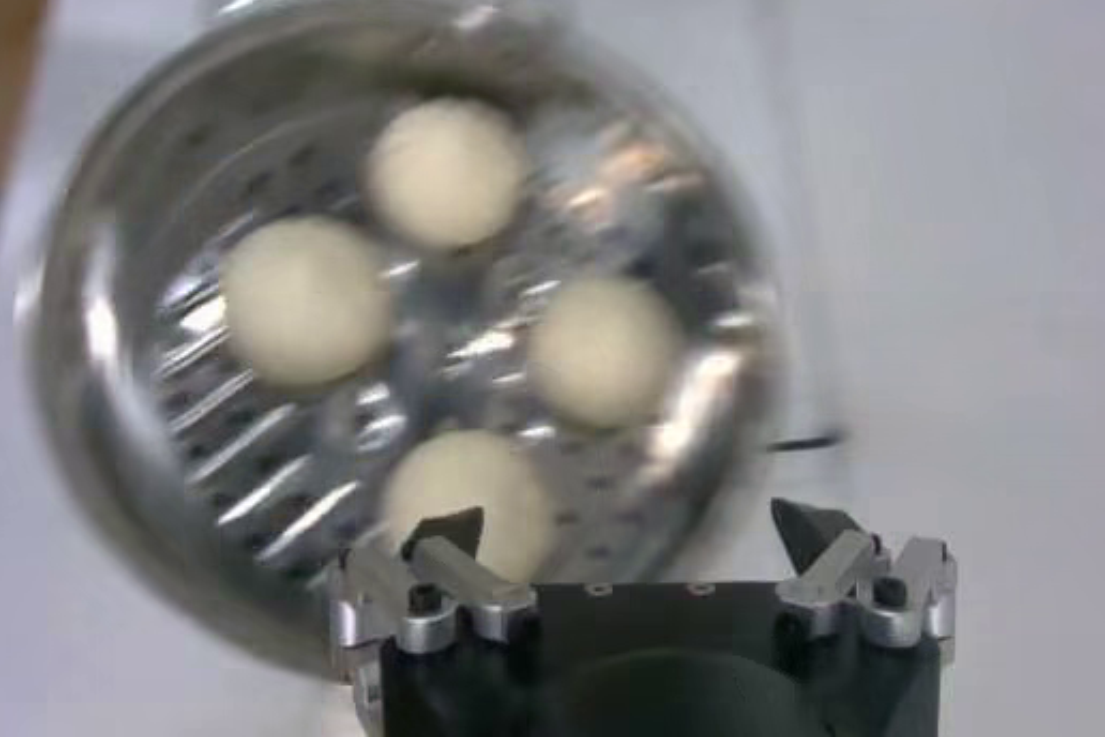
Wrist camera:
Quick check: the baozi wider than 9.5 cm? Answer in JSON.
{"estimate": false}
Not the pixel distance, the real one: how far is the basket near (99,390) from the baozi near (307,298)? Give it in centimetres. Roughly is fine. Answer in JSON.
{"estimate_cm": 9}
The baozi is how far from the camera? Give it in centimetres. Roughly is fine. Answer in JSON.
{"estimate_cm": 29}
